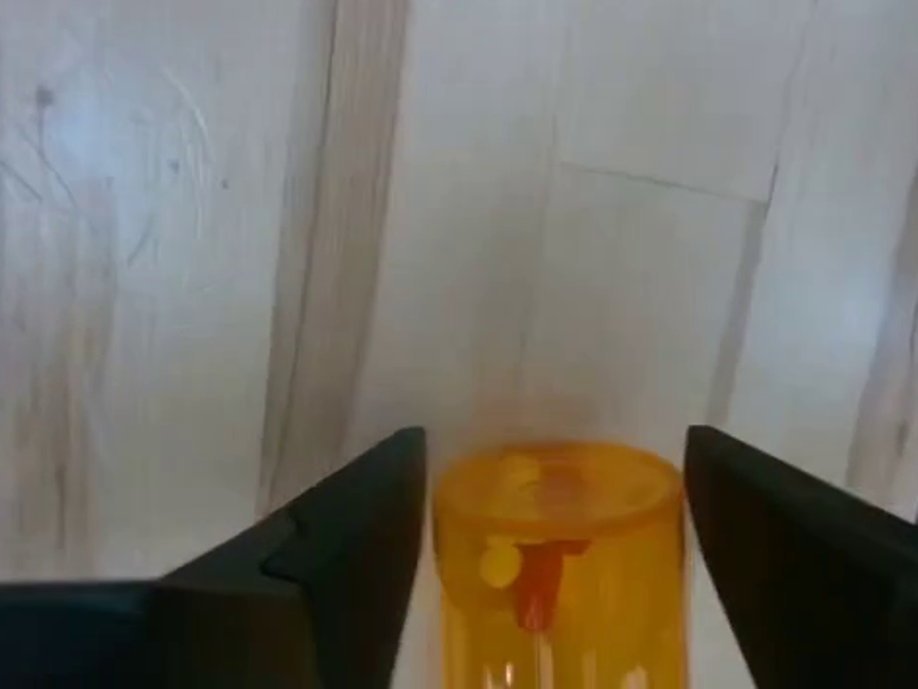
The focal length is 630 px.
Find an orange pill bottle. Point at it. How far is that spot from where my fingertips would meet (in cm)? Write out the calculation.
Where the fingertips would meet: pixel (565, 455), depth ≈ 11.0 cm
Orange pill bottle: pixel (556, 513), depth ≈ 9.9 cm
Ahead = object depth - fingertip depth = 9.9 - 11.0 = -1.1 cm
Right of the fingertips ≈ -0.2 cm
Down from the fingertips ≈ 0.7 cm
Straight-line distance = √(ahead² + right² + down²) = √((-1.1)² + (-0.2)² + 0.7²) = 1.3 cm
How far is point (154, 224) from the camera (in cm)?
10.0
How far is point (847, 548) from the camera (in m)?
0.065
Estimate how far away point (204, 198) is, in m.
0.101
